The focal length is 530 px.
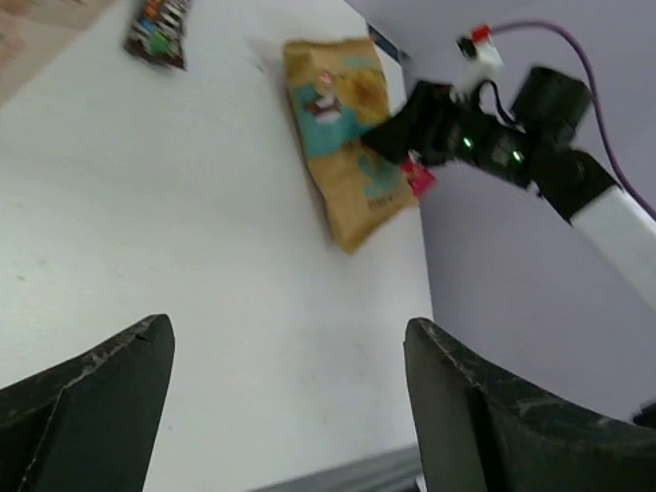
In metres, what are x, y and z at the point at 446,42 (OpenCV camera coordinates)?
(0.222, -0.381, 1.014)

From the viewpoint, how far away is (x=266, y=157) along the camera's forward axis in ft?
2.058

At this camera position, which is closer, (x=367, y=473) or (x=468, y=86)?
(x=468, y=86)

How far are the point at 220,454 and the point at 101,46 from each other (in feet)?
1.280

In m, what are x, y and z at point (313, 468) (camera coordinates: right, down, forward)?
(-0.016, 0.248, 0.578)

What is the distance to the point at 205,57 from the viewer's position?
1.907ft

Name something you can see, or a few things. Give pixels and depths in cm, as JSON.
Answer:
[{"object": "table", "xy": [290, 399], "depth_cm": 57.2}]

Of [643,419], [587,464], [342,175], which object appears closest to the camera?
[587,464]

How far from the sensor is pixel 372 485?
65.8 cm

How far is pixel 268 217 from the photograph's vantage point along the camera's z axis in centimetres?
60.9

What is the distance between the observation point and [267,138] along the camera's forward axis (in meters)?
0.637

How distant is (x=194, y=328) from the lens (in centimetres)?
49.0

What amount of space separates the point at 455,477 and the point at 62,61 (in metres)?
0.468

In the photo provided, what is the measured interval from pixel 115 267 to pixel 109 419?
0.364m

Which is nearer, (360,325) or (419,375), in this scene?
(419,375)

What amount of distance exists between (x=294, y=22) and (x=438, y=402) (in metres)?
0.719

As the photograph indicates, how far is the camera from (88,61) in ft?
1.509

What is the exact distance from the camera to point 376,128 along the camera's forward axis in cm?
65.4
